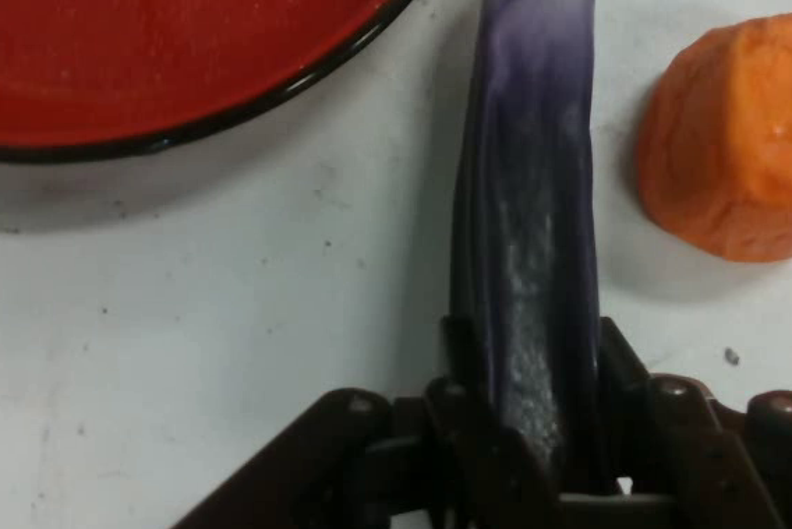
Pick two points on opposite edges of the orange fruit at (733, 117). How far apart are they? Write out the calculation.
Real size ≈ 6.1 cm
Opposite edges: (733, 25), (733, 261)
Apparent size = 261 − 25 = 236 px
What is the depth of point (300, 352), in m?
0.24
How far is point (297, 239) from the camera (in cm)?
24.2
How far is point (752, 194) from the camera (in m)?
0.19
